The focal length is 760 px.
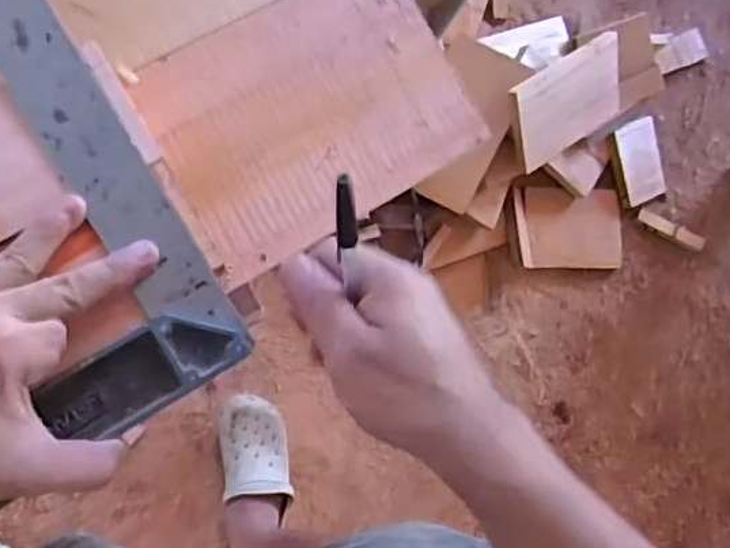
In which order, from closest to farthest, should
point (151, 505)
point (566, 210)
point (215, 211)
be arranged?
point (215, 211) < point (151, 505) < point (566, 210)

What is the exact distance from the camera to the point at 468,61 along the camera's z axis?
4.118ft

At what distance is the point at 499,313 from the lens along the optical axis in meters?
1.41

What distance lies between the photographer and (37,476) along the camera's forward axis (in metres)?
0.36

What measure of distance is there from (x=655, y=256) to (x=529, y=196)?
0.953ft

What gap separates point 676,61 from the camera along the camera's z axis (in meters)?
1.44

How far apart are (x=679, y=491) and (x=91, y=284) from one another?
133.5 centimetres

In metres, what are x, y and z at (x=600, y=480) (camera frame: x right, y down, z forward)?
(0.438, 0.386, 1.419)

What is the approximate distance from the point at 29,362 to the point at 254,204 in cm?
18.2

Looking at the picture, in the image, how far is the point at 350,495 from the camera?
1.32 m

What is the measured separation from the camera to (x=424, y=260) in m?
1.33

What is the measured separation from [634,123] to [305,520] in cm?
92.6

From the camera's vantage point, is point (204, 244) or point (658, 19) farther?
point (658, 19)

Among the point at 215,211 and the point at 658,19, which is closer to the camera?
the point at 215,211

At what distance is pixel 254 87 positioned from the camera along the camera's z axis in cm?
49.7

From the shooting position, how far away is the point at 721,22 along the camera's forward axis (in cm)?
152.2

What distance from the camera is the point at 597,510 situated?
1.210ft

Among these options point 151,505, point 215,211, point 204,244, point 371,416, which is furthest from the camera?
point 151,505

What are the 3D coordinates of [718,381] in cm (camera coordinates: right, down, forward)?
(66.4, 20.2, 144.1)

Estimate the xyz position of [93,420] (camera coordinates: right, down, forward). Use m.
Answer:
(-0.148, 0.080, 0.406)

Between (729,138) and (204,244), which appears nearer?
(204,244)

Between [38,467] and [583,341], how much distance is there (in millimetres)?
1195

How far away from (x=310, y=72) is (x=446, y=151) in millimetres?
106
